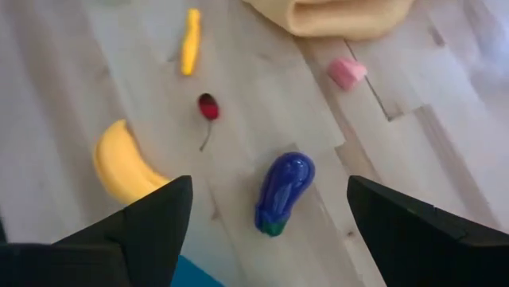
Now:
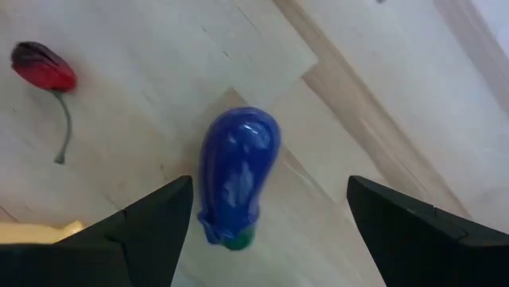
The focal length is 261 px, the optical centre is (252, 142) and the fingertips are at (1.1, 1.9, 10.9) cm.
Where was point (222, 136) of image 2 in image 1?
[284, 163]
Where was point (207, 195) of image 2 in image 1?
[265, 194]
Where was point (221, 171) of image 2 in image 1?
[278, 182]
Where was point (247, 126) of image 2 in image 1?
[299, 161]
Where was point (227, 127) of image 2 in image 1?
[288, 159]
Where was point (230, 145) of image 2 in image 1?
[286, 169]
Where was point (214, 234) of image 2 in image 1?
[259, 217]
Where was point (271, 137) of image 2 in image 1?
[309, 172]
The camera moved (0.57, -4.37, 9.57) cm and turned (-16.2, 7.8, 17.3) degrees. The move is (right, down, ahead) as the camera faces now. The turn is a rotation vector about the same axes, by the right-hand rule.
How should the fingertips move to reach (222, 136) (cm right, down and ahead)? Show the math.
Match in image 1: (284, 163)
Lens distortion: small
Corrected for the turn = (284, 163) rotated by (16.2, -7.8, -17.3) degrees = (243, 84)
Disparity in y = 84 - 136 = -52 px
Pixels from centre = 84 - 142 = -58 px
Depth = (focal length · move down - pixels from centre · move ahead) / disparity = (261 · (-4.37) - (-58) · 9.57) / (-52) = (-1140.57 - (-555.06)) / (-52) = -585.51 / (-52) = 11.3 cm
Right of the camera = (x - centre x) · depth / focal length = (222 - 252) · 11.3 / 261 = -1.3 cm
Down from the camera = (y - centre y) · depth / focal length = (136 - 142) · 11.3 / 261 = -0.3 cm
Offset = (right, down, depth) - fingertips = (-1.3, -0.3, 11.3) - (1.1, 1.9, 10.9) = (-2.4, -2.2, 0.4) cm
If I closed now, would that point be between the fingertips? no
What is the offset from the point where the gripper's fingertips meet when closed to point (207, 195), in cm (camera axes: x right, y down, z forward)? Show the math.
Match in image 1: (265, 194)
Lens distortion: small
Corrected for the turn = (265, 194) rotated by (16.2, -7.8, -17.3) degrees = (233, 120)
Disparity in y = 120 - 195 = -75 px
Pixels from centre = 120 - 142 = -22 px
Depth = (focal length · move down - pixels from centre · move ahead) / disparity = (261 · (-4.37) - (-22) · 9.57) / (-75) = (-1140.57 - (-210.54)) / (-75) = -930.03 / (-75) = 12.4 cm
Right of the camera = (x - centre x) · depth / focal length = (207 - 252) · 12.4 / 261 = -2.1 cm
Down from the camera = (y - centre y) · depth / focal length = (195 - 142) · 12.4 / 261 = 2.5 cm
Offset = (right, down, depth) - fingertips = (-2.1, 2.5, 12.4) - (1.1, 1.9, 10.9) = (-3.2, 0.6, 1.5) cm
If I closed now, would that point be between the fingertips? maybe
